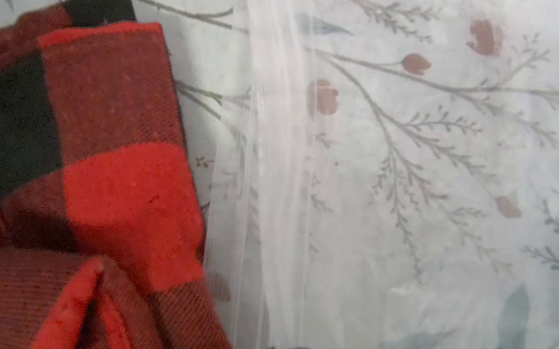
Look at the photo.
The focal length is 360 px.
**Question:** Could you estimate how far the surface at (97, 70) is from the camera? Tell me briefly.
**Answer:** From the lens, the surface at (97, 70) is about 12.2 cm away.

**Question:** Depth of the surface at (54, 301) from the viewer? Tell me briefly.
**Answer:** In this image, the depth of the surface at (54, 301) is roughly 9.3 cm.

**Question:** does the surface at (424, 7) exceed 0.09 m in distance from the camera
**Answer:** Yes.

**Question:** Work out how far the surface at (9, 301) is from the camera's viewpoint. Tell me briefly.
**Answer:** The camera sees the surface at (9, 301) at a depth of 9.4 cm.

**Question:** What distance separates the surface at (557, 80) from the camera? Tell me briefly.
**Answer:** In this image, the depth of the surface at (557, 80) is roughly 14.4 cm.

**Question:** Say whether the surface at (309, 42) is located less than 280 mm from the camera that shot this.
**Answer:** Yes.

